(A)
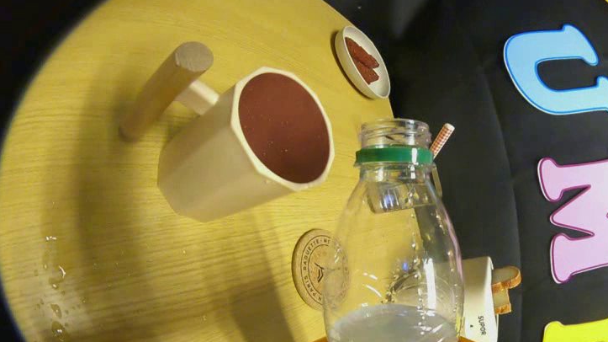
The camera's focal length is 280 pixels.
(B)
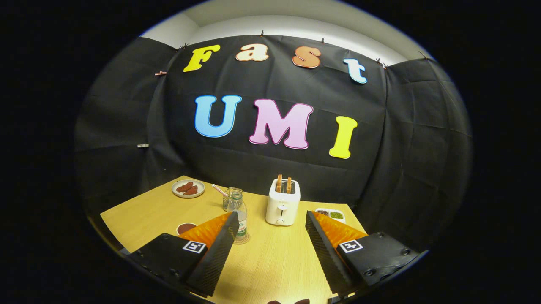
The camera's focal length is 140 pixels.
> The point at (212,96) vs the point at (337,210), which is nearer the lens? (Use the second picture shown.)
The point at (337,210).
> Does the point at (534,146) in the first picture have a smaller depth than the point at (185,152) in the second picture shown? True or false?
True.
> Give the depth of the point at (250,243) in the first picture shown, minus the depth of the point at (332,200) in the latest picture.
-64.2 cm.
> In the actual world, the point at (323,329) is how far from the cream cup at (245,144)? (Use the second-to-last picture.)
Approx. 21.6 cm.
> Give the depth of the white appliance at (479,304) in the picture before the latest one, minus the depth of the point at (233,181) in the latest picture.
-61.7 cm.
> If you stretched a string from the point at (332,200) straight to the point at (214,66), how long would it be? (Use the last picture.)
Approx. 138.0 cm.
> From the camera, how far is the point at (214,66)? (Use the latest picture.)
Approx. 70.4 cm.
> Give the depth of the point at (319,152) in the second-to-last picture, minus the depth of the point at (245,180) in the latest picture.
-69.4 cm.
